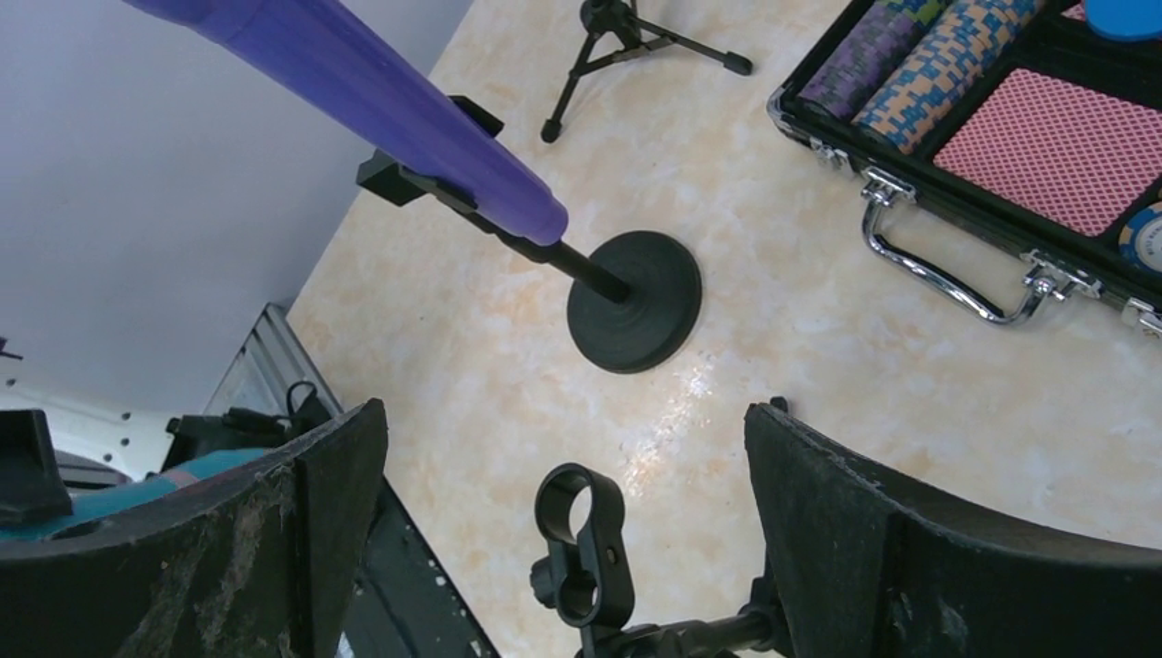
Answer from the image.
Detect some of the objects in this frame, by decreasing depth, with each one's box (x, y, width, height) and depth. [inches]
- black round base stand: [567, 232, 136, 142]; 16.5 in
- red playing card deck: [933, 69, 229, 168]; 11.5 in
- purple tube: [125, 0, 442, 245]; 7.4 in

